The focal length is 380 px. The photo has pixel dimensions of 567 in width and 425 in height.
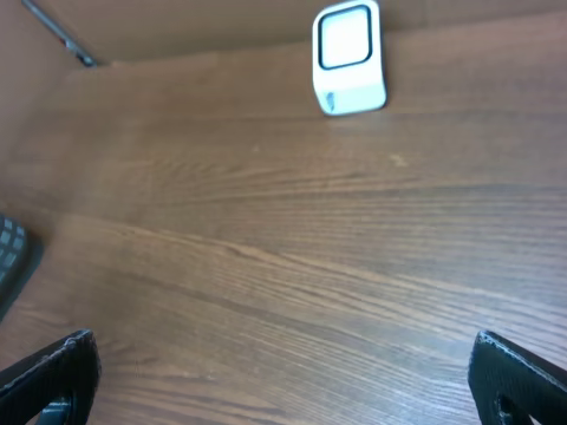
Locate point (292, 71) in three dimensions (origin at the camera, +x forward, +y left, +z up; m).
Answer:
(0.627, -0.015, 0.232)

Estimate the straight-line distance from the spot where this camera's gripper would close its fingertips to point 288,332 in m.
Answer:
0.35

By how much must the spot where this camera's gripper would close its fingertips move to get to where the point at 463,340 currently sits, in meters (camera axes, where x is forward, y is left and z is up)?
(0.261, -0.168, -0.085)

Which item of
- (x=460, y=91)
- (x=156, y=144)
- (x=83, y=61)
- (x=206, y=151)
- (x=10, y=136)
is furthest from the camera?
(x=83, y=61)

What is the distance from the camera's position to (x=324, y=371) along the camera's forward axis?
1.290ft

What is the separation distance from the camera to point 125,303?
0.54m

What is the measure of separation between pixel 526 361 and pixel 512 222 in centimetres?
36.2

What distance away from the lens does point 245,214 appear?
529 millimetres

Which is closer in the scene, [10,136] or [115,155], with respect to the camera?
[115,155]

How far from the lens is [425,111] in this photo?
487 millimetres

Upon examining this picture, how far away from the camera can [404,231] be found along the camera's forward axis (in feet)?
1.40

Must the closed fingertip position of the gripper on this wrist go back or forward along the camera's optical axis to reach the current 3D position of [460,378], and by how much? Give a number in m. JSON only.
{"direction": "forward", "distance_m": 0.248}

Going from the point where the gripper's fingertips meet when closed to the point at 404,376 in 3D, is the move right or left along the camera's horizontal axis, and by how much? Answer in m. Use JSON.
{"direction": "right", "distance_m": 0.115}

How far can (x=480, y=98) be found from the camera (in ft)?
1.53

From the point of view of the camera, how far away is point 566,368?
1.039 feet

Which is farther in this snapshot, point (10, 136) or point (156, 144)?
point (10, 136)

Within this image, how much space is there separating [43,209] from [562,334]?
0.82 metres

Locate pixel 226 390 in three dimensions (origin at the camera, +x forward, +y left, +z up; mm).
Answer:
(425, 64, -198)

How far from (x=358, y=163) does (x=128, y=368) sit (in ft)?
1.30

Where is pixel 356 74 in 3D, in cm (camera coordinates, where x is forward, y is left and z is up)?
(48.5, -9.2, 17.5)

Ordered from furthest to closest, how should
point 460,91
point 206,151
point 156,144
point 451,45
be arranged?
point 156,144
point 206,151
point 451,45
point 460,91

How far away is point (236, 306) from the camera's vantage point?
46.8cm

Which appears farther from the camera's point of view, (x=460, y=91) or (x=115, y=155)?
(x=115, y=155)

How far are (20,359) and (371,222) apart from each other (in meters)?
0.56

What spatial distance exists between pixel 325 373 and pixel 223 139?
1.268 ft

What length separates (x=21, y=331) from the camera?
60.1 cm
